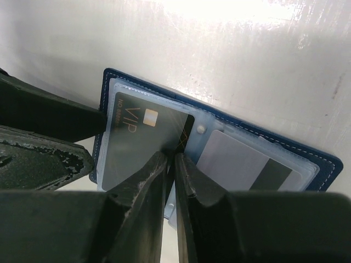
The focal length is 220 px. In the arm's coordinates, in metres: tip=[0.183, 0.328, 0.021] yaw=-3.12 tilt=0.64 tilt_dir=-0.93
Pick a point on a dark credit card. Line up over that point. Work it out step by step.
Dark credit card: pixel (137, 142)
Spot straight below the gripper: (170, 156)
Error right in the picture ≈ -0.026 m
Error up in the picture ≈ 0.007 m
Picture right, in the arm's axes = (cos(yaw), sin(yaw)) = (cos(-3.12), sin(-3.12)) = (-1.000, -0.022)
Picture up, in the arm's axes = (-sin(yaw), cos(yaw)) = (0.022, -1.000)
Move = error right × picture right + error up × picture up = -0.026 × (-1.000, -0.022) + 0.007 × (0.022, -1.000) = (0.026, -0.006) m
New position = tip + move = (0.183, 0.328) + (0.026, -0.006) = (0.209, 0.322) m
Length of the move = √(0.026² + (-0.006)²) = 0.027 m
Lined up before moving (within 0.02 m)? 0.027 ≥ 0.02, so no
